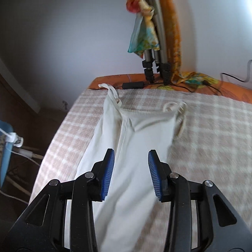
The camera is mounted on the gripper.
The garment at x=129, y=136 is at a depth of 26.4 centimeters.
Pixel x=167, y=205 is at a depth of 16.4 centimeters.
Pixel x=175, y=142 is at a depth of 22.3 centimeters.
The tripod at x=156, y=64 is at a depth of 28.5 centimeters.
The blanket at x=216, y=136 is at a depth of 19.7 centimeters.
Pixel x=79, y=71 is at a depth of 48.8 centimeters.
